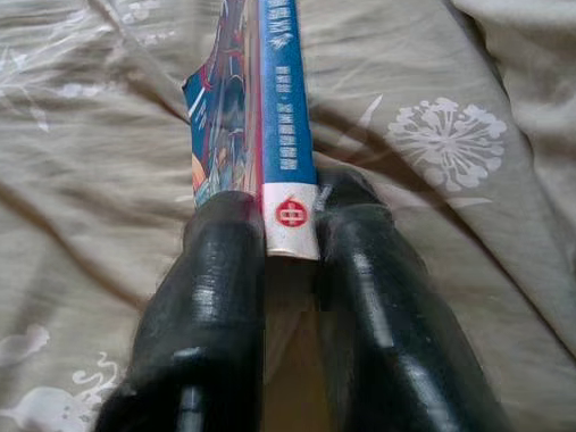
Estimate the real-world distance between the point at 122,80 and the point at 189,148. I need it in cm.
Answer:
approximately 8.0 cm
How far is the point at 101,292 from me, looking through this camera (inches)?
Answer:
approximately 9.8 in
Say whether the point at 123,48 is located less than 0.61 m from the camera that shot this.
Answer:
yes
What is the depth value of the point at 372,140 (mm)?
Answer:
approximately 260 mm
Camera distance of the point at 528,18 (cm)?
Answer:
approximately 21.6 cm
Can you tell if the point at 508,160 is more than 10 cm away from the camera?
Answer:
yes
